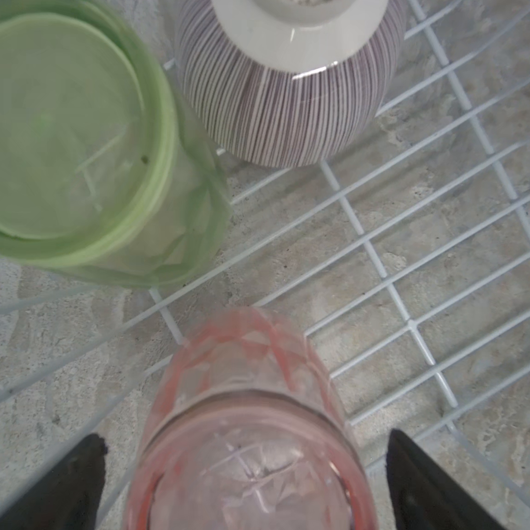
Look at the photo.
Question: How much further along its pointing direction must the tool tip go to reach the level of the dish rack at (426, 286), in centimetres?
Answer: 10.3 centimetres from the fingertips.

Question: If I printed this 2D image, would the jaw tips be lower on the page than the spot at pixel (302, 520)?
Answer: No.

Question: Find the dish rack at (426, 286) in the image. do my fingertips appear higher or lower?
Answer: The fingertips are lower in the image.

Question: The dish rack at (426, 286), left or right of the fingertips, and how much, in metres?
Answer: That's 0.116 metres to the right.

